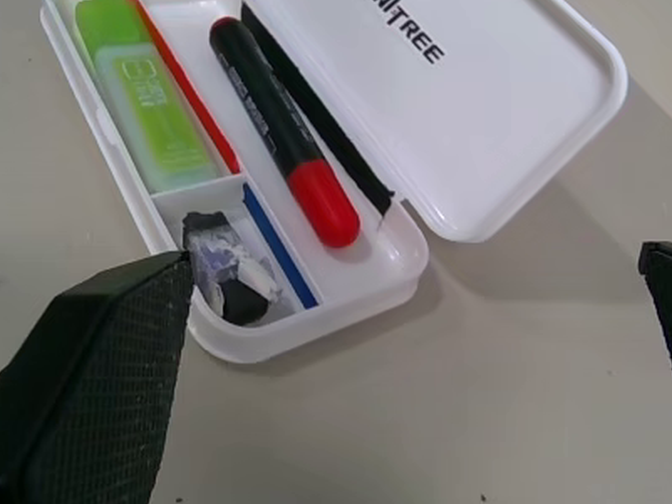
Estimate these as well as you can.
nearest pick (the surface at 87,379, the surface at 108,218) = The surface at 87,379
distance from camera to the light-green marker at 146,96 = 274 millimeters
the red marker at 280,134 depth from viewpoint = 283 millimeters
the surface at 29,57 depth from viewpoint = 304 millimeters
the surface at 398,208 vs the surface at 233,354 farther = The surface at 398,208
